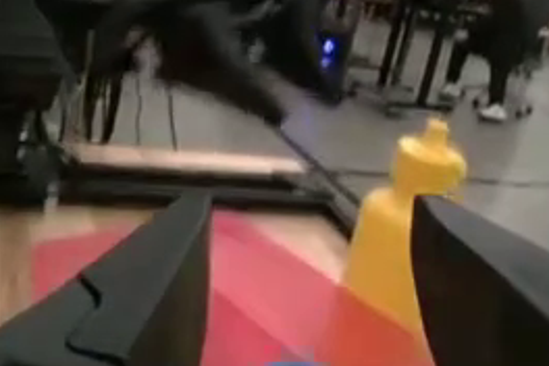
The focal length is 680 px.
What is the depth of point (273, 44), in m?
0.450
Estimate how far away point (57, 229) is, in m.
0.623
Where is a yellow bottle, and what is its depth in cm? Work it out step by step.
Pixel: (429, 169)
Endpoints: (378, 309), (434, 120)
Apparent size = sqrt((434 - 378)^2 + (309 - 120)^2) = 197 px
Real size: about 13.8 cm
Depth = focal length * real size / apparent size = 680 * 13.8 / 197 = 47.6 cm
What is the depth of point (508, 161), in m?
4.429
